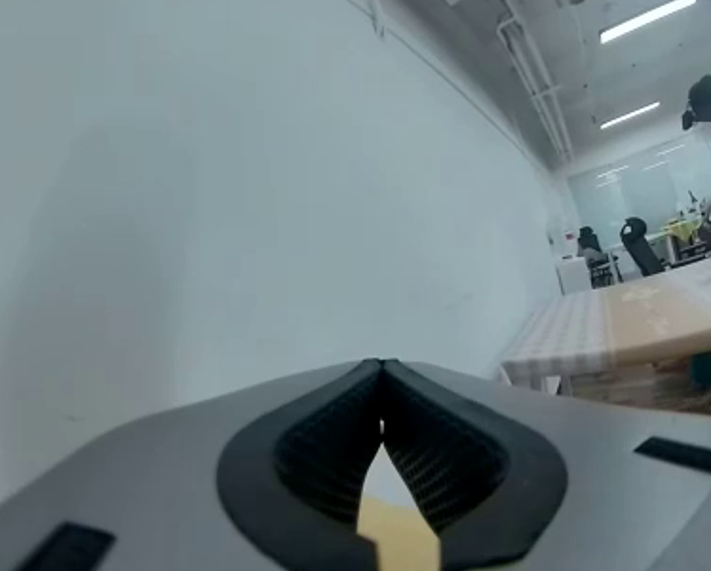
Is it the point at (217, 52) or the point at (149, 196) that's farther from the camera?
the point at (217, 52)
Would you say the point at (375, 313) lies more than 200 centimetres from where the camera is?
no
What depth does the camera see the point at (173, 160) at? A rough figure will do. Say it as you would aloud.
thirty-eight centimetres
